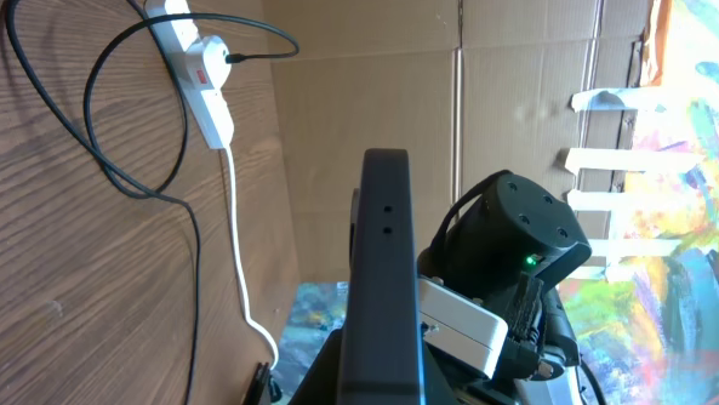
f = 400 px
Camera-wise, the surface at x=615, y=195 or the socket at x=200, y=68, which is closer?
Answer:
Going with the socket at x=200, y=68.
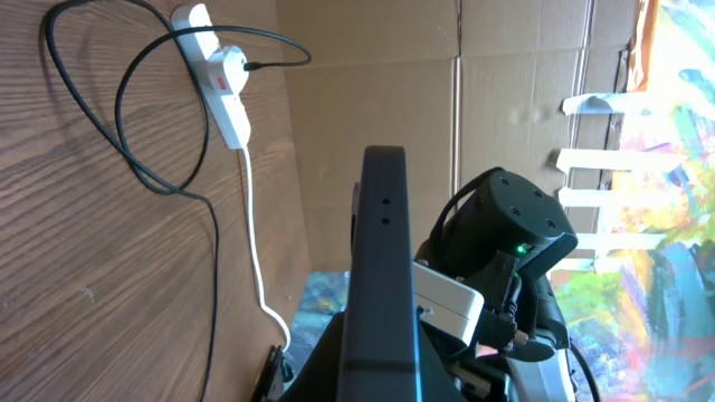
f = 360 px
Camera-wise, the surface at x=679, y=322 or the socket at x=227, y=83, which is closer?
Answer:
Going with the socket at x=227, y=83.
